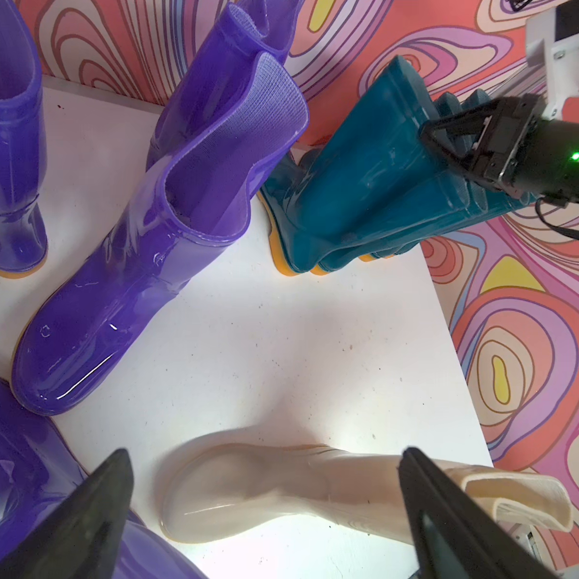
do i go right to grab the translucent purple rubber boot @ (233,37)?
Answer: no
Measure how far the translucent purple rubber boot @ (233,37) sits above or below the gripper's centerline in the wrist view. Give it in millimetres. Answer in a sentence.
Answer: In the tool frame, the up-or-down offset from the tool line to the translucent purple rubber boot @ (233,37) is 131 mm up.
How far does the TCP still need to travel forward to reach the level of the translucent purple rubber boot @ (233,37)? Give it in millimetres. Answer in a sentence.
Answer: Looking down the gripper's axis, the fingertips are behind the translucent purple rubber boot @ (233,37) by 220 mm.
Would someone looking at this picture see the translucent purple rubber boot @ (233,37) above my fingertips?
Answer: Yes.
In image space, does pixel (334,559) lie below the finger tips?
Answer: Yes.
